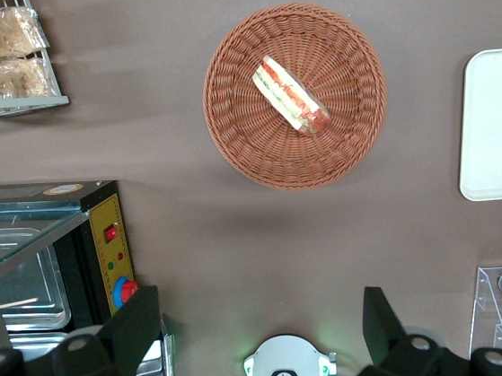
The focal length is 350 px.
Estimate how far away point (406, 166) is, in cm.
64.0
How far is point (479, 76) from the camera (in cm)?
58.9
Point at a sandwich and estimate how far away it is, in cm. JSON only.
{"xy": [289, 95], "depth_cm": 50.9}
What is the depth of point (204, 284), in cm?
72.0
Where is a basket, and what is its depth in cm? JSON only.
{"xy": [261, 151], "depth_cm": 62.4}
